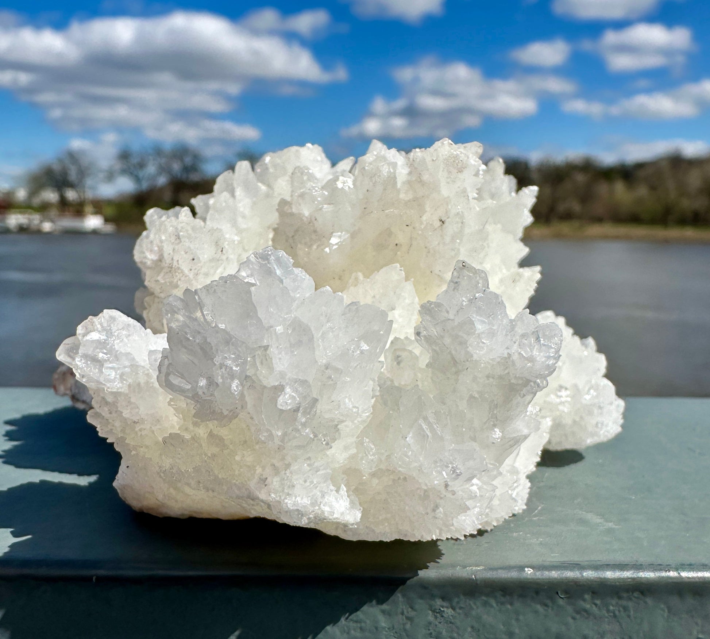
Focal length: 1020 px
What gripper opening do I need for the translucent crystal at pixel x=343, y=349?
98 millimeters
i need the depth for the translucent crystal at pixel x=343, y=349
181 millimeters
